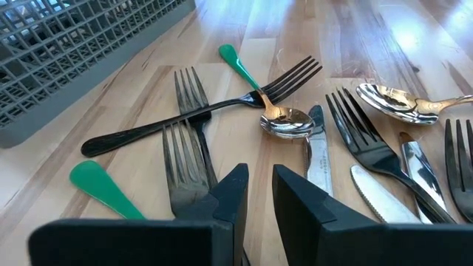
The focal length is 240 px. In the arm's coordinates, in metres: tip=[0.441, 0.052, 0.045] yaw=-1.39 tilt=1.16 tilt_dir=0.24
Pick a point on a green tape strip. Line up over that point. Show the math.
Green tape strip: at (103, 188)
Spot straight below the gripper: (266, 223)
Gap right in the image ≈ -0.113 m
Gap up in the image ≈ 0.030 m
Image right, in the arm's axes = (cos(yaw), sin(yaw)) = (cos(-1.39), sin(-1.39)) = (0.180, -0.984)
Image up, in the arm's axes = (-sin(yaw), cos(yaw)) = (0.984, 0.180)
Move = gap right × image right + gap up × image up = -0.113 × (0.180, -0.984) + 0.030 × (0.984, 0.180) = (0.009, 0.117) m
Goal = tip + move = (0.441, 0.052) + (0.009, 0.117) = (0.450, 0.169) m
Length of the move = √(0.009² + 0.117²) = 0.117 m
Already lined up (within 0.02 m)? 0.117 ≥ 0.02, so no
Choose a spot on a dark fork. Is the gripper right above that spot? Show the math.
Dark fork: at (181, 159)
Spot straight below the gripper: (266, 223)
Gap right in the image ≈ -0.060 m
Gap up in the image ≈ 0.053 m
Image right, in the arm's axes = (cos(yaw), sin(yaw)) = (cos(-1.39), sin(-1.39)) = (0.180, -0.984)
Image up, in the arm's axes = (-sin(yaw), cos(yaw)) = (0.984, 0.180)
Move = gap right × image right + gap up × image up = -0.060 × (0.180, -0.984) + 0.053 × (0.984, 0.180) = (0.041, 0.069) m
Goal = tip + move = (0.441, 0.052) + (0.041, 0.069) = (0.482, 0.121) m
Length of the move = √(0.041² + 0.069²) = 0.080 m
Lined up (within 0.02 m)? 0.080 ≥ 0.02, so no
